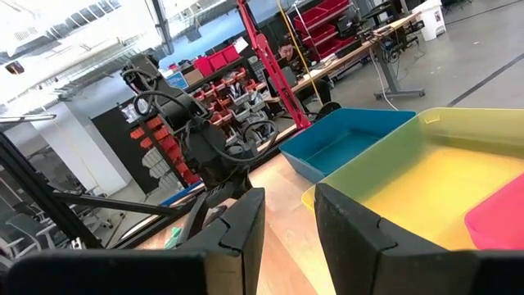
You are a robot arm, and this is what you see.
**Question:** hmm, the pink bin at x=495, y=218... left of my hand or right?
**Answer:** right

**Question:** Using the camera on my hand, how far up or down is the pink bin at x=495, y=218 from where I point (m)? Number only. Positive means up.
**Answer:** -0.073

**Question:** Estimate how much forward motion is left before the fingertips draw level with the pink bin at x=495, y=218. Measure in m. Number only.
**Answer:** 0.085

